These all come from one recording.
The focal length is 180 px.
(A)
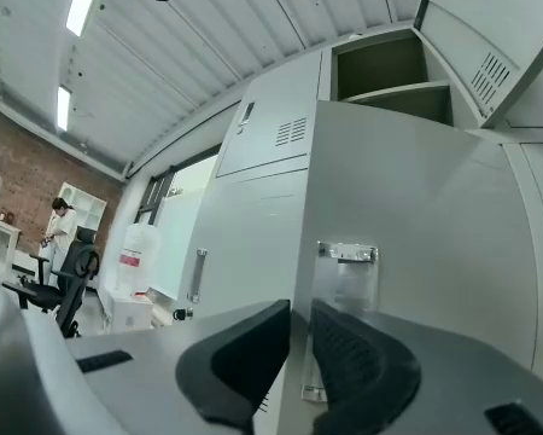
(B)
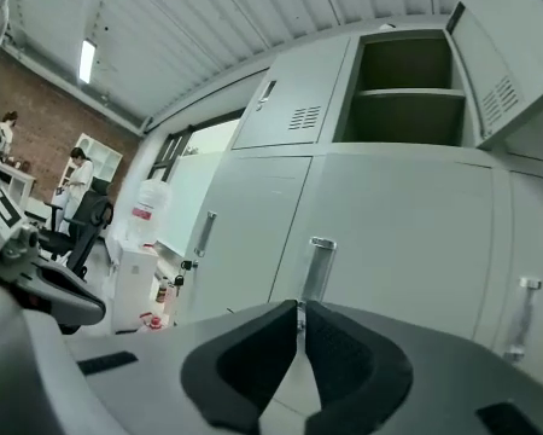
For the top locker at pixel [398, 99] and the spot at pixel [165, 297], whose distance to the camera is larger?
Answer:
the spot at pixel [165, 297]
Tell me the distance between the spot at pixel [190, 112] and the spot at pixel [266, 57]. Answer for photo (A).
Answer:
~131.2 cm
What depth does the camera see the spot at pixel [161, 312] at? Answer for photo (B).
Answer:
~139.8 cm
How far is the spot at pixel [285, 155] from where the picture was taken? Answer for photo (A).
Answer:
~33.5 cm
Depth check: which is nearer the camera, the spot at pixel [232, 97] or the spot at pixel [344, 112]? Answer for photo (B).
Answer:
the spot at pixel [344, 112]
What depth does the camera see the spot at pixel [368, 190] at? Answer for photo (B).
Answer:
~24.3 cm
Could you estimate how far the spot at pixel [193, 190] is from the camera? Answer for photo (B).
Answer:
~218.9 cm
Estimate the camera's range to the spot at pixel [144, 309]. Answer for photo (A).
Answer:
~111.0 cm
